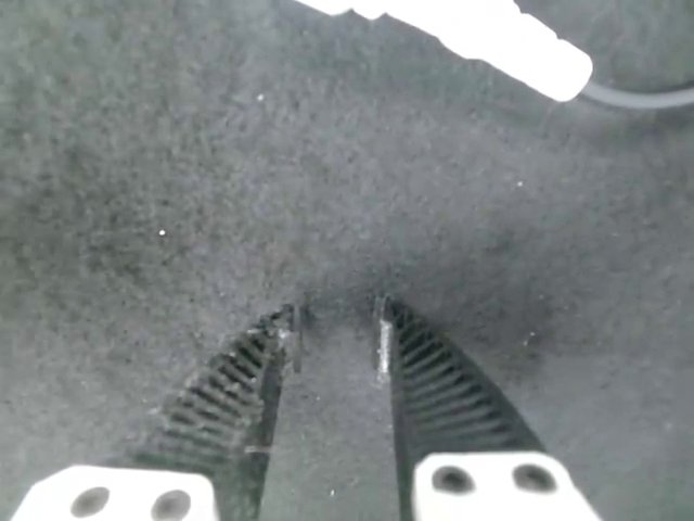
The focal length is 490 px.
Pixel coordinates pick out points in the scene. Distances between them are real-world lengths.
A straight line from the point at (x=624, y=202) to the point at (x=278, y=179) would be 7.9 cm long.
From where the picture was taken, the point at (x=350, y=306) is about 12.6 cm away.
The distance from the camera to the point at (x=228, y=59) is 10.0 cm.
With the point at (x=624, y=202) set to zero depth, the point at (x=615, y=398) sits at 2.5 cm.
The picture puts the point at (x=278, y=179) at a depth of 11.1 cm.
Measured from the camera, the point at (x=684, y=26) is 9.6 cm away.
